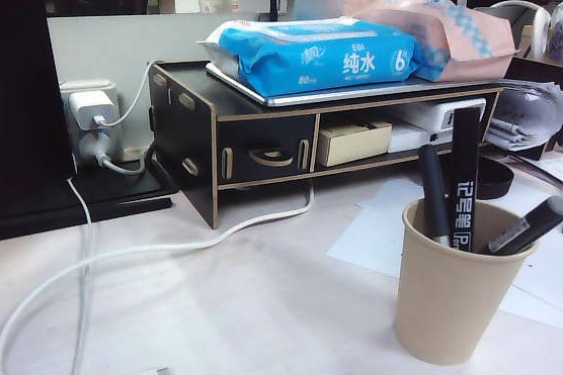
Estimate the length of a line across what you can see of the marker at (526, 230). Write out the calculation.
Real size ≈ 1.3 cm
Opposite edges: (518, 219), (534, 240)
Size in pixels = √((534 - 518)² + (240 - 219)²) = 26 px
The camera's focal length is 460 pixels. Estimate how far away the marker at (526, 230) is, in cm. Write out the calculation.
Distance = focal length × real size / size in pixels = 460 × 1.3 / 26 = 23.0 cm
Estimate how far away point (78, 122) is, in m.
0.496
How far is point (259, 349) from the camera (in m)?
0.310
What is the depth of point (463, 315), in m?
0.278
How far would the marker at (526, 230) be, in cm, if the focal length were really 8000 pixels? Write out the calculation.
Distance = focal length × real size / size in pixels = 8000 × 1.3 / 26 = 400.0 cm
